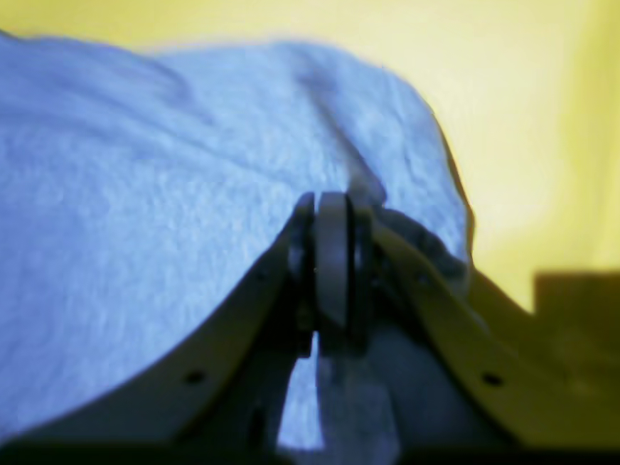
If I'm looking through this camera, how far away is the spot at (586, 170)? It's 133 millimetres away.
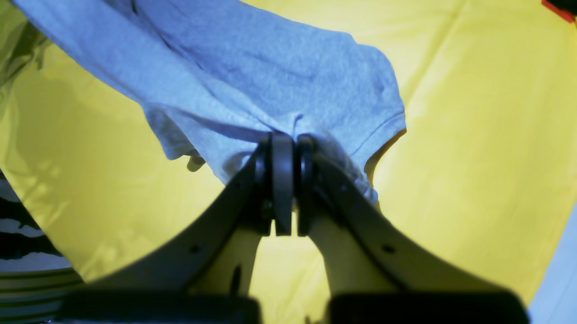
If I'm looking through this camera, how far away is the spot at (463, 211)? It's 287 millimetres away.
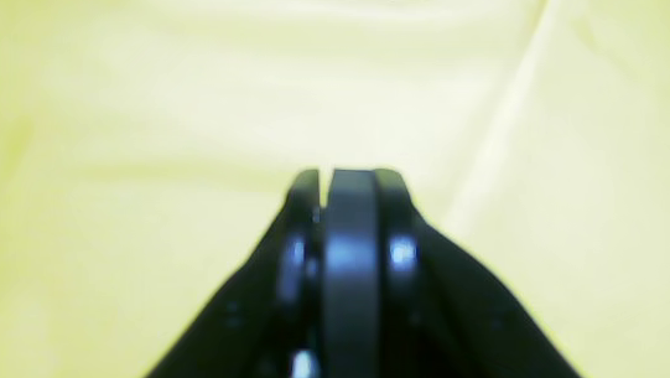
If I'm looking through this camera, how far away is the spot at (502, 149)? It's 381 millimetres away.
